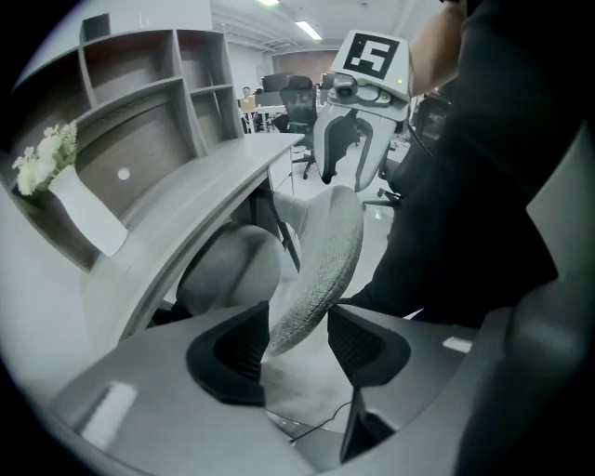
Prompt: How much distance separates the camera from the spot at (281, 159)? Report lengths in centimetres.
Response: It's about 55.9cm away.

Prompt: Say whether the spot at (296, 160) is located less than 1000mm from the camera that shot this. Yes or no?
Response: no

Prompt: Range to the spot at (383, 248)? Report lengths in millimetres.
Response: Somewhere near 1060mm.

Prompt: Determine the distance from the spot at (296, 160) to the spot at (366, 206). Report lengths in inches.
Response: Approximately 45.2in.

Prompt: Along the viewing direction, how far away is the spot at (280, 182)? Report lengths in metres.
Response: Close to 0.622m.

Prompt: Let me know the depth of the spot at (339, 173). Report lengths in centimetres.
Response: The camera is 179.2cm from the spot at (339, 173).

